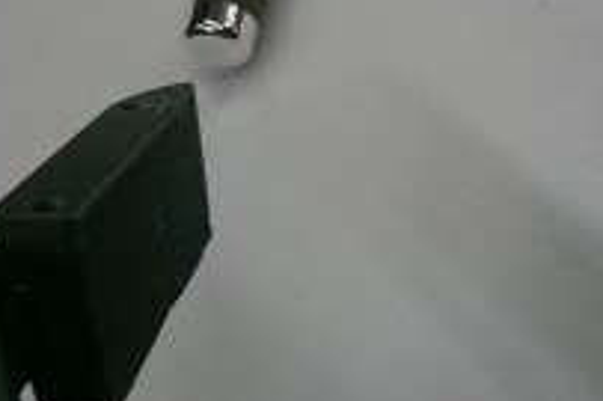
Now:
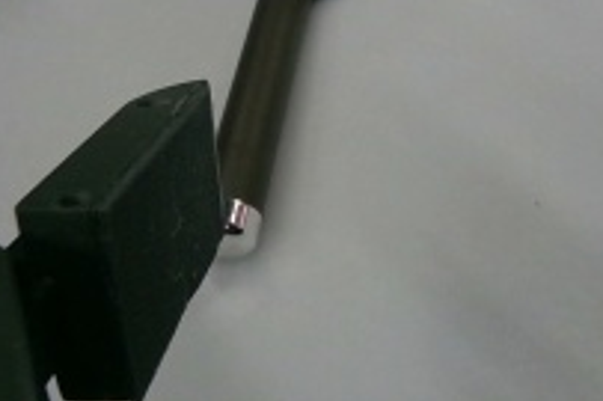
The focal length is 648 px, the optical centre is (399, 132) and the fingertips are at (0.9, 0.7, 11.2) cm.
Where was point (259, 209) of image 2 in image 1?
[257, 18]
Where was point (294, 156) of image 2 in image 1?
out of view
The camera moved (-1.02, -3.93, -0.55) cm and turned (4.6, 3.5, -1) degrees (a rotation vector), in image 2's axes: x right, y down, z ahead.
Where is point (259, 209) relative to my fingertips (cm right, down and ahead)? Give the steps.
In image 1: (257, 18)
Lens distortion: small
Corrected for the turn = (257, 18) rotated by (-4.6, -3.5, 1) degrees = (218, 67)
Parallax in y = 67 - 209 = -142 px
Pixels from centre = 67 - 132 = -65 px
Depth = (focal length * move down - pixels from centre * move ahead) / parallax = (648 * (-3.93) - (-65) * (-0.55)) / (-142) = (-2546.64 - 35.75) / (-142) = -2582.39 / (-142) = 18.2 cm
Right of the camera = (x - centre x) * depth / focal length = (259 - 399) * 18.2 / 648 = -3.9 cm
Down from the camera = (y - centre y) * depth / focal length = (209 - 132) * 18.2 / 648 = 2.2 cm
From the fingertips = (right, down, depth) - fingertips = (-3.9, 2.2, 18.2) - (0.9, 0.7, 11.2) = (-4.8, 1.5, 7.0) cm
If I closed now, would that point be between the fingertips? no
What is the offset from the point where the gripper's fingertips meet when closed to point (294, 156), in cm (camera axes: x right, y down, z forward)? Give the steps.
In image 1: out of view, so can't triangulate
Estimated depth: about 20.4 cm
Right of the camera = (x - centre x) * depth / focal length = (294 - 399) * 20.4 / 648 = -3.3 cm
Down from the camera = (y - centre y) * depth / focal length = (156 - 132) * 20.4 / 648 = 0.8 cm
From the fingertips = (right, down, depth) - fingertips = (-3.3, 0.8, 20.4) - (0.9, 0.7, 11.2) = (-4.2, 0.1, 9.2) cm
If I closed now, would that point be between the fingertips? no
